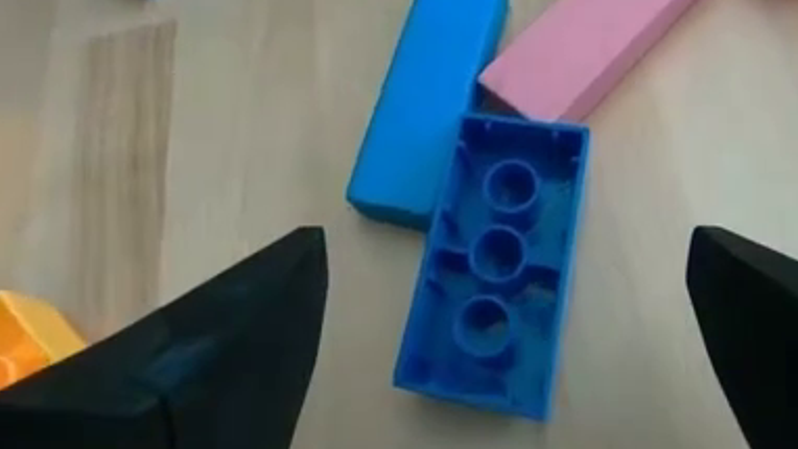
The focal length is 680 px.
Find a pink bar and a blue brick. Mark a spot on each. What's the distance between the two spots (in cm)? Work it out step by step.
Pink bar: pixel (569, 57), depth: about 17.4 cm
Blue brick: pixel (477, 360), depth: about 14.0 cm
Gap in the image plane: about 7.1 cm
Depth gap = 17.4 - 14.0 = 3.4 cm
Straight-line distance = sqrt(gap in the image plane^2 + depth gap^2) = sqrt(7.1^2 + 3.4^2) = 7.9 cm
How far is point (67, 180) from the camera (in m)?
0.204
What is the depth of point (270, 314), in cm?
8.0
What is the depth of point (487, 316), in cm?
14.6
